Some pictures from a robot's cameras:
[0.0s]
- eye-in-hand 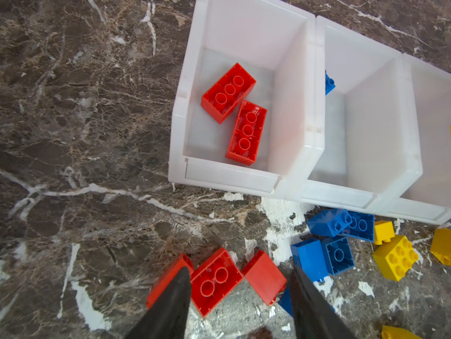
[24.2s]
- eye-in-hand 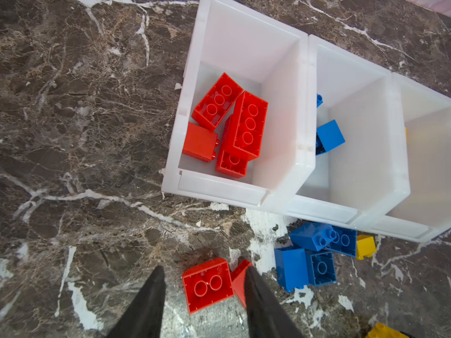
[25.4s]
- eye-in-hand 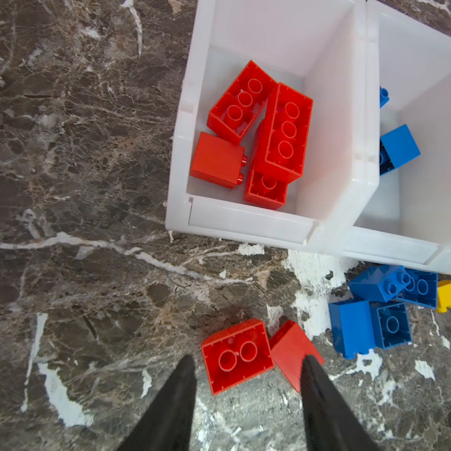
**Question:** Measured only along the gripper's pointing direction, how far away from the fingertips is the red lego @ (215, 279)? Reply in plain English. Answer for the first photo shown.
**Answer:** For the fingertips to be even with the red lego @ (215, 279), the arm must advance 2.3 in.

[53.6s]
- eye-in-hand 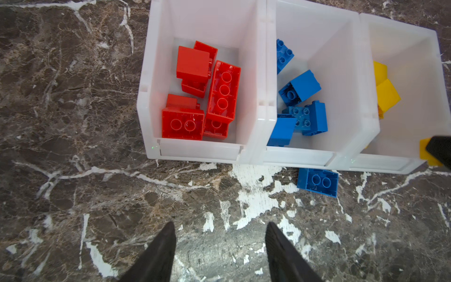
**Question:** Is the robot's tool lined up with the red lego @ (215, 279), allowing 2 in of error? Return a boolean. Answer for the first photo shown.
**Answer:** False

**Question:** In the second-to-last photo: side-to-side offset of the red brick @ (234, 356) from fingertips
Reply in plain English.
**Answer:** Measured left/right from the fingertips, the red brick @ (234, 356) sits 0.3 in to the left.

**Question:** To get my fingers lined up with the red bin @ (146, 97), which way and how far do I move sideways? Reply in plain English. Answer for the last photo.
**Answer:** For the fingers to line up with the red bin @ (146, 97), the hand should shift 2.5 in to the left.

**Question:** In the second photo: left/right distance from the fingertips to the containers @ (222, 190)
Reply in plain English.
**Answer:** To be in line with the containers @ (222, 190), the fingertips should slide 0.8 in to the right.

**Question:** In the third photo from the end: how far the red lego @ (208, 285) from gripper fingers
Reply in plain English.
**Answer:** Distance from the claw tips to the red lego @ (208, 285) is estimated at 4.5 in.

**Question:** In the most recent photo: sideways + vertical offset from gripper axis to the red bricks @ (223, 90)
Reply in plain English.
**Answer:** Lining up the fingers on the red bricks @ (223, 90) means moving them 0.3 in to the right and 2.1 in up.

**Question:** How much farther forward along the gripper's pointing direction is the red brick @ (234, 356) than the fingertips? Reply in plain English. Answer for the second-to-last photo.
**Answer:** The along-axis distance from the fingertips to the red brick @ (234, 356) works out to 2.4 in.

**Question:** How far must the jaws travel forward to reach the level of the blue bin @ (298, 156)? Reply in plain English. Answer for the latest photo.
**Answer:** Along where the gripper points, the separation between its tips and the blue bin @ (298, 156) is 4.1 in.

